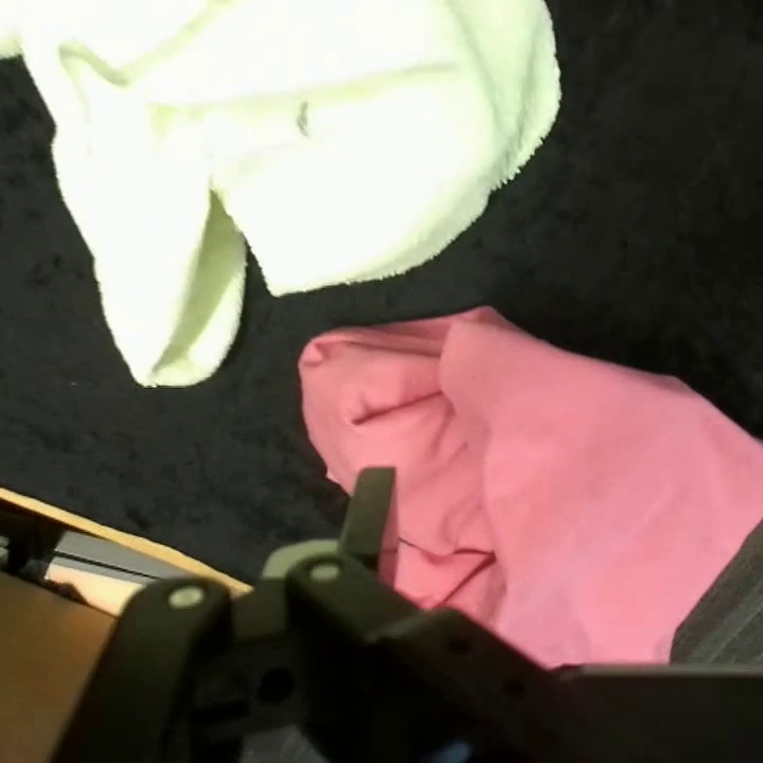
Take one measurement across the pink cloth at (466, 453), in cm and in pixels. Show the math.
Physical size ≈ 18.7 cm
Edges: (301, 374), (718, 573)
Size in pixels = sqrt((718 - 301)^2 + (573 - 374)^2) = 462 px
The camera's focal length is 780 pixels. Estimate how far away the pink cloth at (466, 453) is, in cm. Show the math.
Distance = focal length * physical size / size in pixels = 780 * 18.7 / 462 = 31.6 cm
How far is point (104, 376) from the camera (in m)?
0.337
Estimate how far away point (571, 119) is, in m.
0.284
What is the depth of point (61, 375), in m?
0.338
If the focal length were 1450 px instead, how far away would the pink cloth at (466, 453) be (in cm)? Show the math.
Distance = focal length * physical size / size in pixels = 1450 * 18.7 / 462 = 58.7 cm
